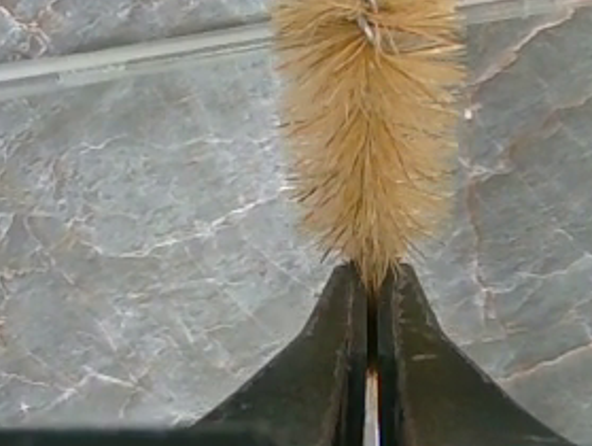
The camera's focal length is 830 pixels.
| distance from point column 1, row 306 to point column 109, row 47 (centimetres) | 8.4 |
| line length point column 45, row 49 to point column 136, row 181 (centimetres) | 3.9 |
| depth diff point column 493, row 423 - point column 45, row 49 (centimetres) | -12.7 |
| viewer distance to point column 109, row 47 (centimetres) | 20.5 |
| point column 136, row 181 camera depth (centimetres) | 22.0 |
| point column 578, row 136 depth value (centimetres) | 20.0 |
